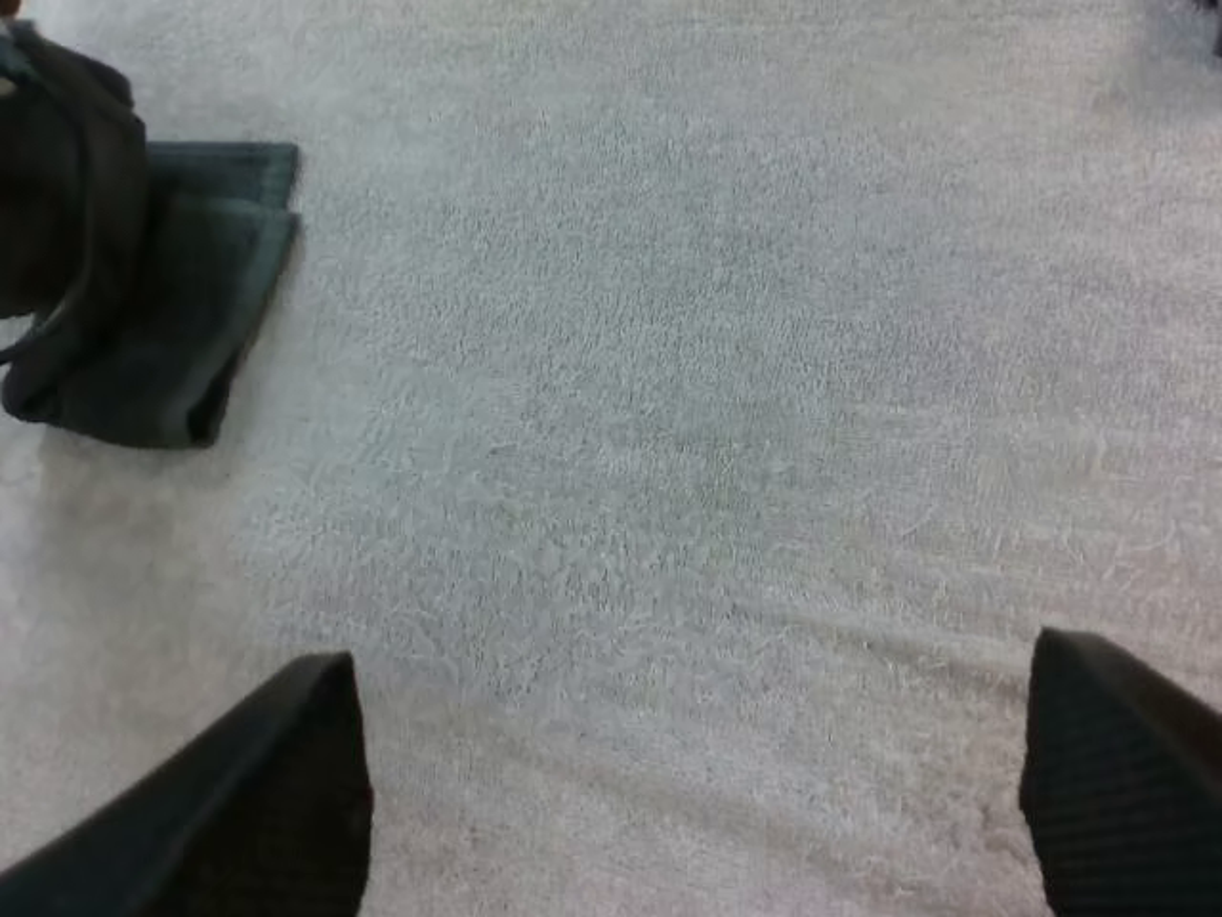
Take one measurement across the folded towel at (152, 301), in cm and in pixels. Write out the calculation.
Physical size ≈ 16.0 cm
Opposite edges: (97, 438), (216, 144)
Size in the image = √((216 - 97)² + (438 - 144)²) = 317 px
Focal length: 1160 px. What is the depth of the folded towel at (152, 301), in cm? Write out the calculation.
Distance = focal length × physical size / size in the image = 1160 × 16.0 / 317 = 58.5 cm
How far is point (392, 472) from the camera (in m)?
0.50
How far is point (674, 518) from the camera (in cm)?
44.4
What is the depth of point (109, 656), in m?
0.53
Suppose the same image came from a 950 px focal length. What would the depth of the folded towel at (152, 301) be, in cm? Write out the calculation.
Distance = focal length × physical size / size in the image = 950 × 16.0 / 317 = 47.9 cm
